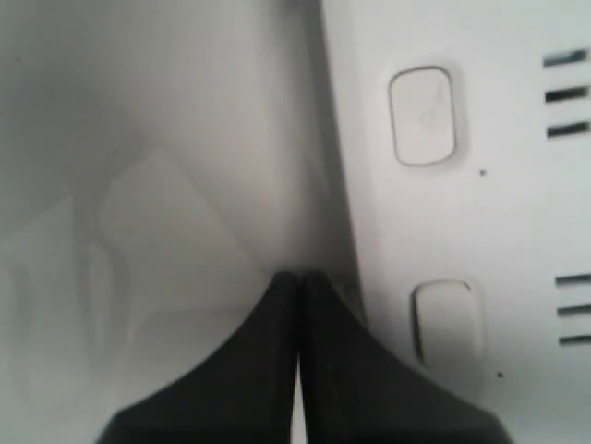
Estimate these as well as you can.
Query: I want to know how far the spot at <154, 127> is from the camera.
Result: 0.104m
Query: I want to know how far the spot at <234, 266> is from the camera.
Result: 0.114m
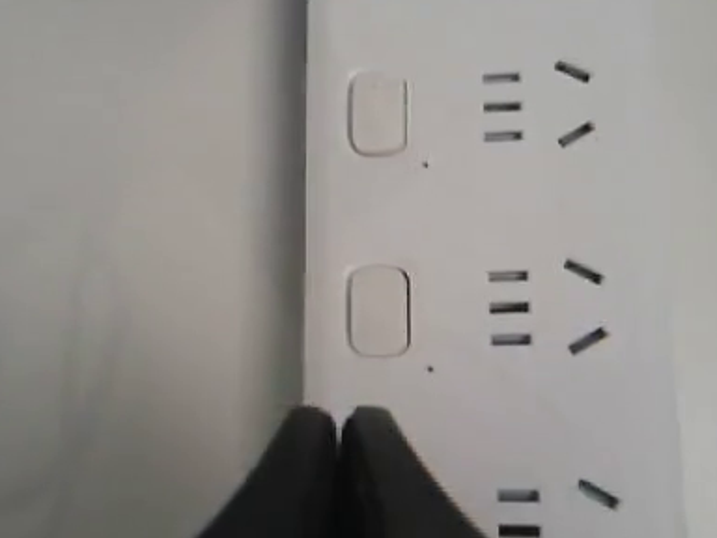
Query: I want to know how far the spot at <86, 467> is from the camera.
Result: 0.212m
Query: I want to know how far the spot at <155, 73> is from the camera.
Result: 0.228m
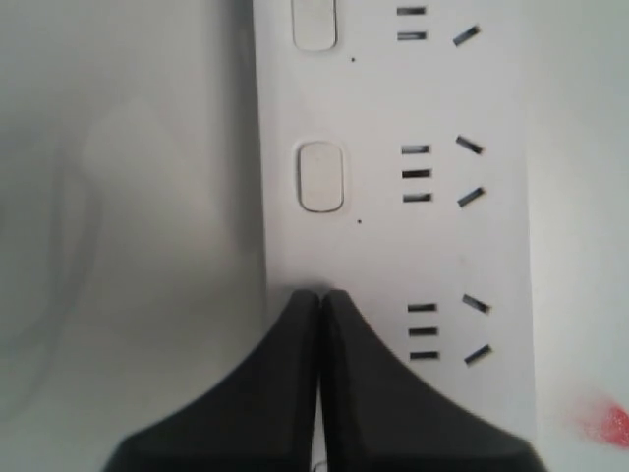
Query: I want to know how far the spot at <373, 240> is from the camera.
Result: 0.128m
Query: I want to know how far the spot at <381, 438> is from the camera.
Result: 0.056m
